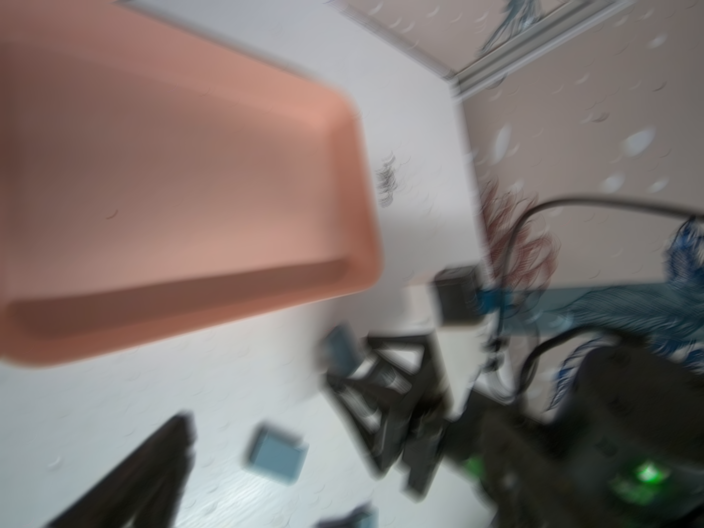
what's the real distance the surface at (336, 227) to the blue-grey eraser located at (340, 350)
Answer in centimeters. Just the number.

12.0

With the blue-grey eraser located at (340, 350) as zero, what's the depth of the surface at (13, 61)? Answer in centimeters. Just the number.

-14.1

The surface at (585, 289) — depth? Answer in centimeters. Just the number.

54.7

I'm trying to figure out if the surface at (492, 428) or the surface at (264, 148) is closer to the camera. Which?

surface at (492, 428)

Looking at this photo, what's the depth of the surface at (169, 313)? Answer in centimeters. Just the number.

19.6

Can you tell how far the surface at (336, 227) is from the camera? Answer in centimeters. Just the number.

31.9

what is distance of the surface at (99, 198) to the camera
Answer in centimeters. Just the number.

17.6

